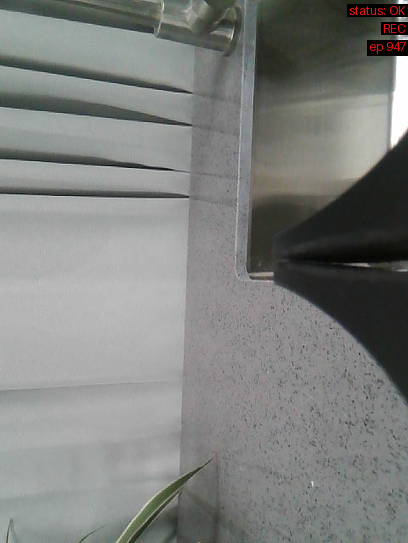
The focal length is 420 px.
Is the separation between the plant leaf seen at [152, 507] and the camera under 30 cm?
no
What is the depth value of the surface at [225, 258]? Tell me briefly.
Maybe 47.8 cm.
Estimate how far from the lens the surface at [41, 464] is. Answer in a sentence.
The depth is 55.1 cm.
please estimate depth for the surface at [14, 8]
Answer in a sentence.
The camera is 52.0 cm from the surface at [14, 8].
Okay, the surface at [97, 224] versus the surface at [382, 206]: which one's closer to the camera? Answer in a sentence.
That would be the surface at [382, 206].
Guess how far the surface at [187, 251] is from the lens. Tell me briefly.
Roughly 61.1 cm.
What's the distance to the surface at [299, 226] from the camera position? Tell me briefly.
Estimated at 9.3 cm.
